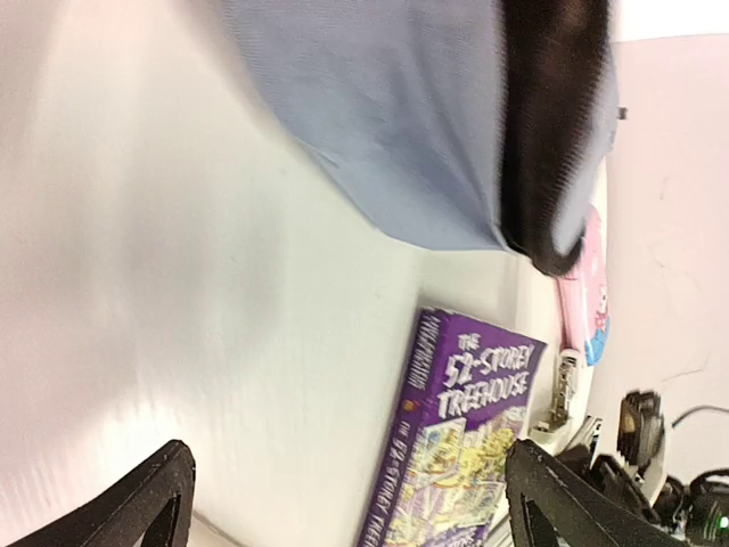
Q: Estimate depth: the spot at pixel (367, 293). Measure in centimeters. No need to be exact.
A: 19 centimeters
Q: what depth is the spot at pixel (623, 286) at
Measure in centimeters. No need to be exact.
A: 59 centimeters
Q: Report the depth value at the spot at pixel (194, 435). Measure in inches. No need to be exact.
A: 5 inches
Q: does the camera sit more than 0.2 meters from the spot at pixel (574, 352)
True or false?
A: true
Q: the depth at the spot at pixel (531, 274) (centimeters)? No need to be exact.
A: 33 centimeters
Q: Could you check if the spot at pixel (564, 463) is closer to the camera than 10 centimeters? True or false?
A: false
